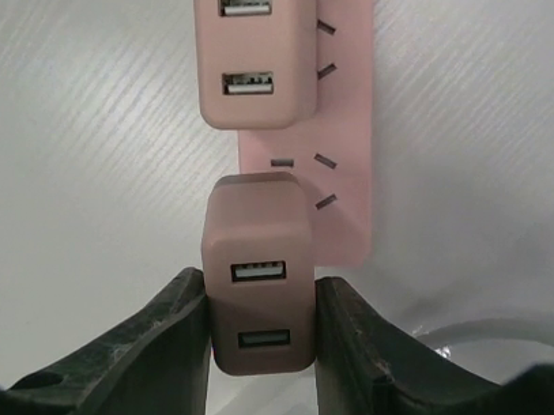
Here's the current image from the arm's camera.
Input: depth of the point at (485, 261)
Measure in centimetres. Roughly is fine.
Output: It's about 20 cm away.
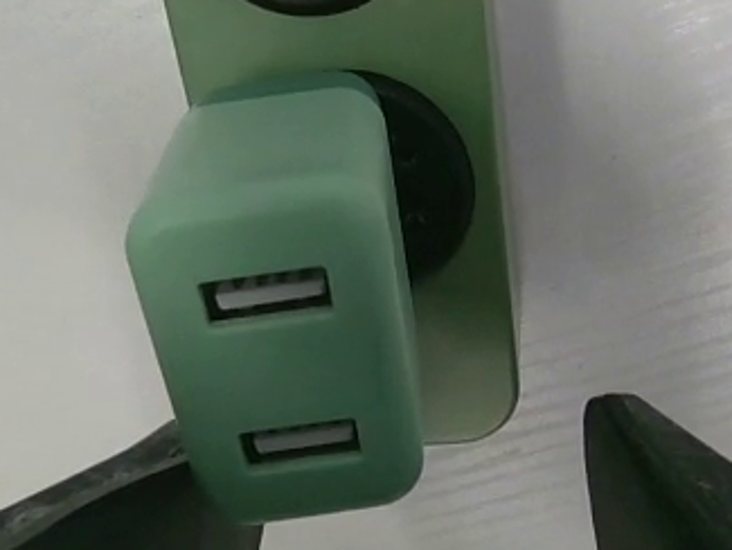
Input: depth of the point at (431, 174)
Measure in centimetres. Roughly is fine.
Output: It's about 13 cm away.
